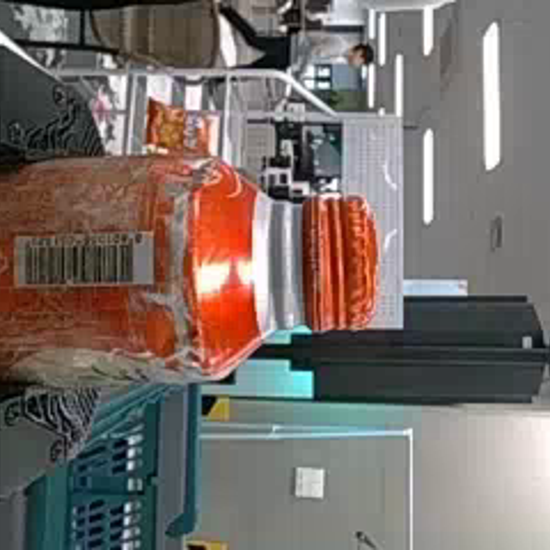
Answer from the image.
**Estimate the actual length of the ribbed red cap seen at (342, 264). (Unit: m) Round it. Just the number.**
0.04

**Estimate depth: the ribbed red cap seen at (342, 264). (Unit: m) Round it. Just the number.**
0.14

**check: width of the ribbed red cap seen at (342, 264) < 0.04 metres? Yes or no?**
Yes

